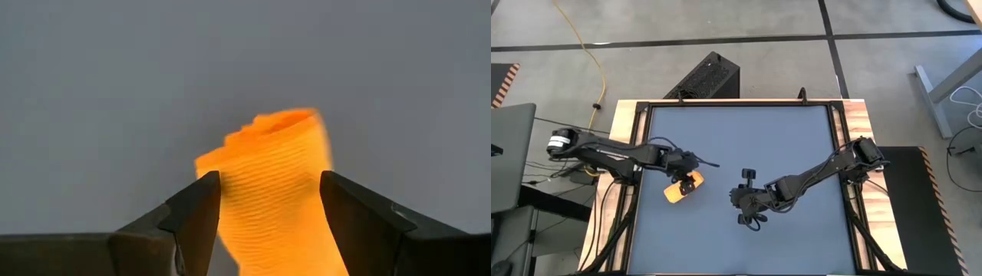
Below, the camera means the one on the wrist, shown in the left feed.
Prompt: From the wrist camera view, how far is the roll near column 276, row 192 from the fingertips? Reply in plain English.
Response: About 0.7 cm.

